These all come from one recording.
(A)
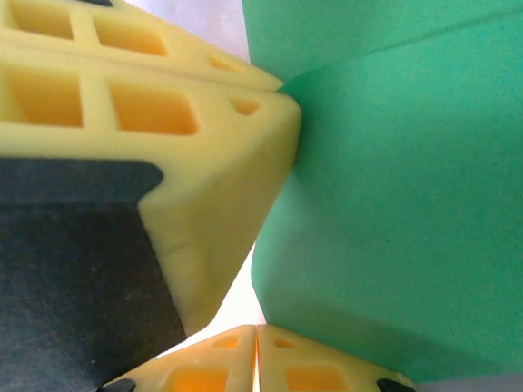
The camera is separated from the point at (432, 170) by 5.0 cm.
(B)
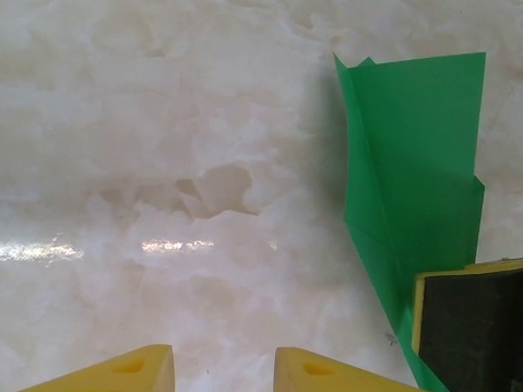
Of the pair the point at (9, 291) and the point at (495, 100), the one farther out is the point at (495, 100).
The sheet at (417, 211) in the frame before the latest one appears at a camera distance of 5.3 cm.
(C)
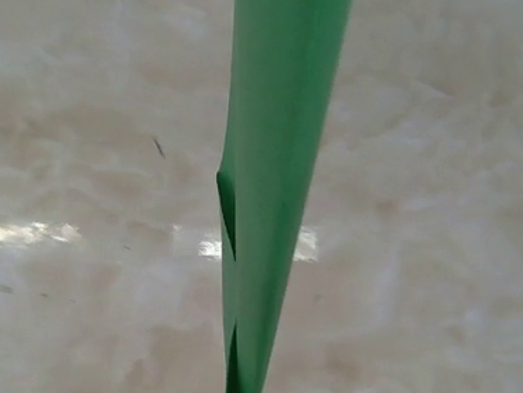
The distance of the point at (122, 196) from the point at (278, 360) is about 10.9 cm.
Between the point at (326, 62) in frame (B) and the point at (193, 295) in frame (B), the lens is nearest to the point at (193, 295) in frame (B).
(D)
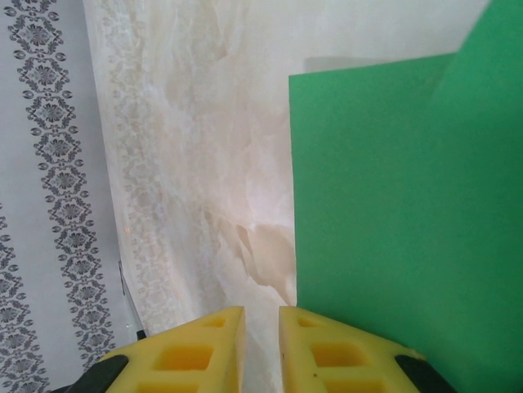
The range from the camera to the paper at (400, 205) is 6.1 cm.
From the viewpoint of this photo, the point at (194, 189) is 16.9 cm away.
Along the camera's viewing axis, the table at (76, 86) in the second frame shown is 20.2 cm out.
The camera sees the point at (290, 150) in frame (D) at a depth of 9.1 cm.
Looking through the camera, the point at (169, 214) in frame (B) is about 21.2 cm away.
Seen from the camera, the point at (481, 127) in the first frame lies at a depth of 4.4 cm.
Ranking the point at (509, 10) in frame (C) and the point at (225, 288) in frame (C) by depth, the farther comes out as the point at (509, 10) in frame (C).
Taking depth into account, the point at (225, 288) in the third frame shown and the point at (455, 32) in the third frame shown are 18.0 cm apart.
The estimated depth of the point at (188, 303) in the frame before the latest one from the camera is 25.2 cm.
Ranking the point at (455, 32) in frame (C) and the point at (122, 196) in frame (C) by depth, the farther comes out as the point at (455, 32) in frame (C).
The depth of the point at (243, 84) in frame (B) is 23.1 cm.
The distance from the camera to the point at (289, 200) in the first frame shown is 7.6 cm.
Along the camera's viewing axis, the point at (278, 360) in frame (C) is 26.3 cm out.
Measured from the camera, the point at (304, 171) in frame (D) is 8.4 cm away.
